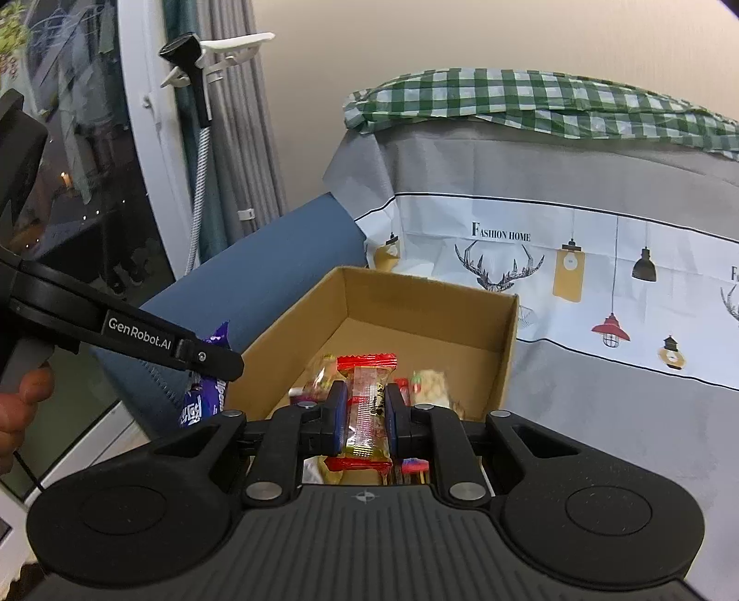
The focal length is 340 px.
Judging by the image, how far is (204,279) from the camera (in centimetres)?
46.3

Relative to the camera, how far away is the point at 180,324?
0.39 m

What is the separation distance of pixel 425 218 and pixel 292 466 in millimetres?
683

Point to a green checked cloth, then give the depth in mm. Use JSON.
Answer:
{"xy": [531, 102], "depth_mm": 524}

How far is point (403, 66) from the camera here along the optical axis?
729 mm

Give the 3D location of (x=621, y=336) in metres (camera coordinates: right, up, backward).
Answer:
(0.444, -0.047, -0.482)

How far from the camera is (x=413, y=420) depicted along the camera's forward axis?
0.10 meters

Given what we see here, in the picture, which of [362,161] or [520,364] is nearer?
[520,364]

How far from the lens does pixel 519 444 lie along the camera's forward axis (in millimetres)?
71

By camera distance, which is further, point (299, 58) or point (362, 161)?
point (299, 58)

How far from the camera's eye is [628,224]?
1.671ft

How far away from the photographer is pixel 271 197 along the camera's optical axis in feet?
3.47

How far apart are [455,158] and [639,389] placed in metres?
0.55

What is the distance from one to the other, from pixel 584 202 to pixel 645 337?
0.919 ft

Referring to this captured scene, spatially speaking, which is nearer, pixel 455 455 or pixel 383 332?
pixel 455 455

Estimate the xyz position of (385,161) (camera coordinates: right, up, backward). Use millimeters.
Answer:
(39, 318, -695)

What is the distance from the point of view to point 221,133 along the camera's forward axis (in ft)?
2.43

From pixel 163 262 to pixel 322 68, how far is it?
0.84 metres
